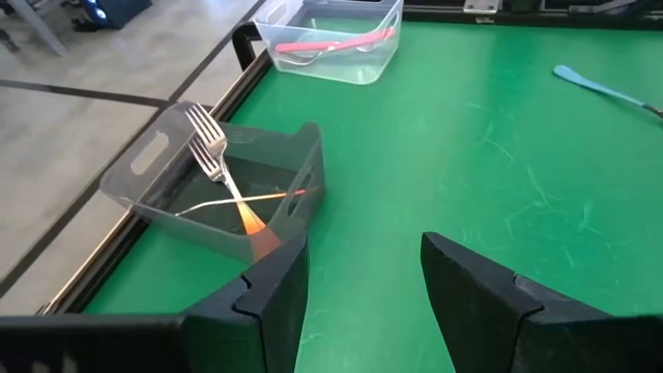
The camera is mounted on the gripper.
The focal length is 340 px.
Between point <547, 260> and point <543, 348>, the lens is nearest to point <543, 348>.
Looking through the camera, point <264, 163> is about 16 inches away.
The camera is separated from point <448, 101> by 17 inches.
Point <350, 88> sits 19 inches from the camera.
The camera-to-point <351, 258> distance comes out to 13 inches.
